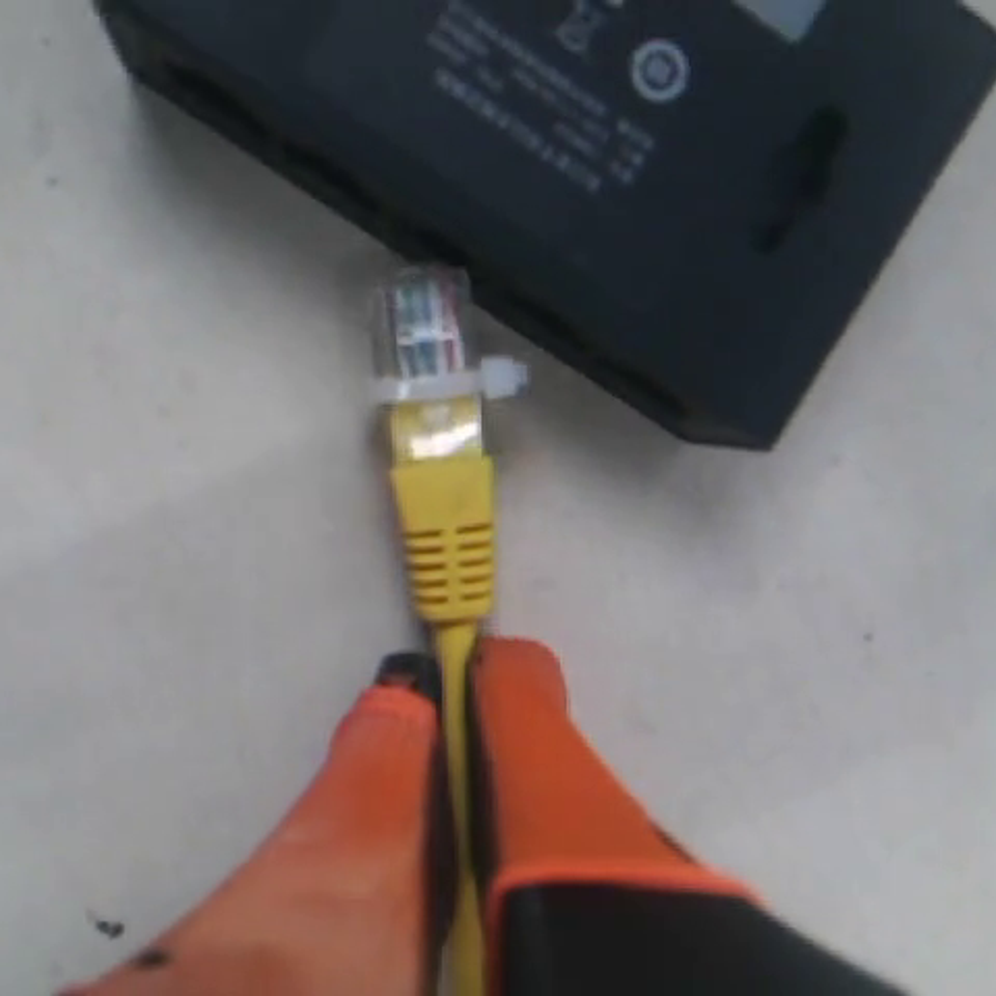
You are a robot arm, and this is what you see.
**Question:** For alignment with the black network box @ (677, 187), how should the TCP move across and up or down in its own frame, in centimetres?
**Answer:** 2.2 centimetres right, 6.3 centimetres up

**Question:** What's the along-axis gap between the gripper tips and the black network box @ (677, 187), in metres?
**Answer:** 0.005 metres

